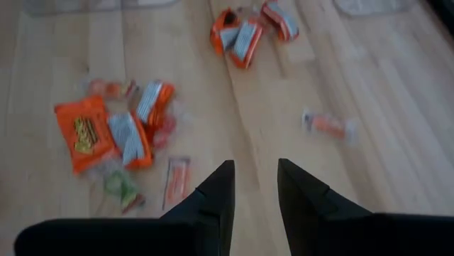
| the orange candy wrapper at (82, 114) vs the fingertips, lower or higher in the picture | Higher. |
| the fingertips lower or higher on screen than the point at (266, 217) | Higher. |
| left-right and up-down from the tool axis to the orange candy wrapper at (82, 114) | 18.1 centimetres left / 2.3 centimetres down. |
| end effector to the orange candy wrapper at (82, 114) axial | 16.0 centimetres. |
